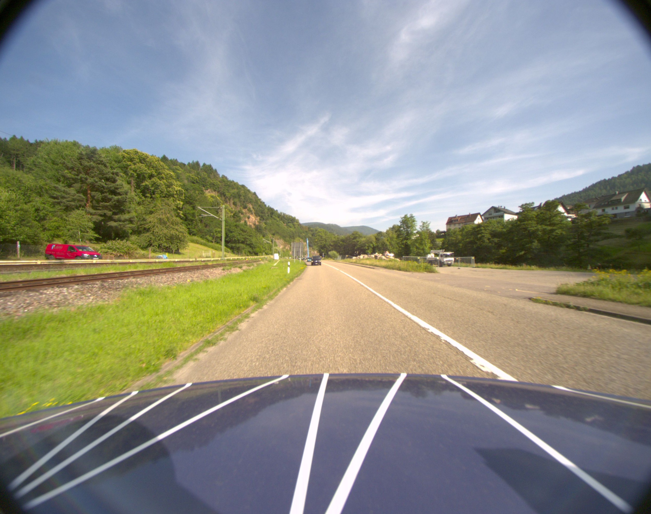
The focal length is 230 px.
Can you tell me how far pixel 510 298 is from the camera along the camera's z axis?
26.7ft

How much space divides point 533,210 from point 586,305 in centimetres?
8874

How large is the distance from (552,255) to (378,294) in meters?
93.2

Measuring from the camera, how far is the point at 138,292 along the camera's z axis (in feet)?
25.5

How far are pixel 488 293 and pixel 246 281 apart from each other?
1254 centimetres

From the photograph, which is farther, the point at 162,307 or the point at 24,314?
the point at 162,307

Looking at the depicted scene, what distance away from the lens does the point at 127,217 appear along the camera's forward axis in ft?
143

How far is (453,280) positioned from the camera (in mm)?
16103

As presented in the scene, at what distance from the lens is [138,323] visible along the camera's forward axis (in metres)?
5.36

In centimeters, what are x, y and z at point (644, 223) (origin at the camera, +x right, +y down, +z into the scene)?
(11004, -1263, 7930)

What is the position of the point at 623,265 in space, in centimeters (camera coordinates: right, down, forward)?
(7269, 146, 5594)

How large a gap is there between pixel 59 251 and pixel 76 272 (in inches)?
819

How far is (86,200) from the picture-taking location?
39.2 meters

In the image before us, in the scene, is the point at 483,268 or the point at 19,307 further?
the point at 483,268

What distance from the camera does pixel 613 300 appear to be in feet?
21.0

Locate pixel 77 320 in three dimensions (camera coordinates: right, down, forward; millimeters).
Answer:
(-5711, 1390, 5234)

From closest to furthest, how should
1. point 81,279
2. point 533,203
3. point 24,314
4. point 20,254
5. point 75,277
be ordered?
1. point 24,314
2. point 81,279
3. point 75,277
4. point 20,254
5. point 533,203

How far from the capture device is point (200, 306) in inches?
274

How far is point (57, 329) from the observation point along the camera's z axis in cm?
468

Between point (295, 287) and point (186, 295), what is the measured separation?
18.2 feet

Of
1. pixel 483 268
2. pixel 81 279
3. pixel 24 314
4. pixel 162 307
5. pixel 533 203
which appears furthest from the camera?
pixel 533 203

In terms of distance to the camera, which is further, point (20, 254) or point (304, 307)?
point (20, 254)

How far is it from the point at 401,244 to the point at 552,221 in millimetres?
47296
